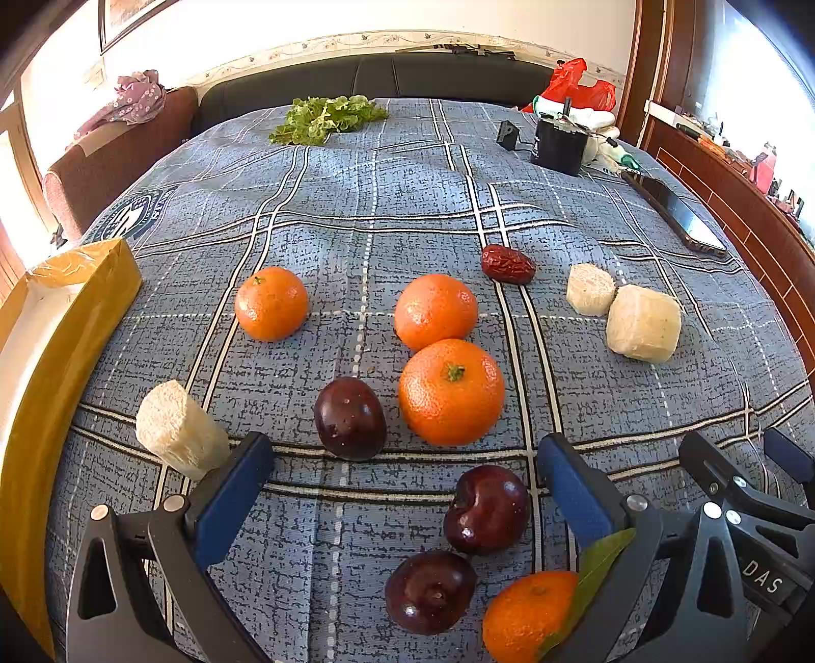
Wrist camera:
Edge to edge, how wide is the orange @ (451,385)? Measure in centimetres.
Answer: 3.5cm
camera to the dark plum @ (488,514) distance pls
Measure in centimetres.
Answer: 7.8cm
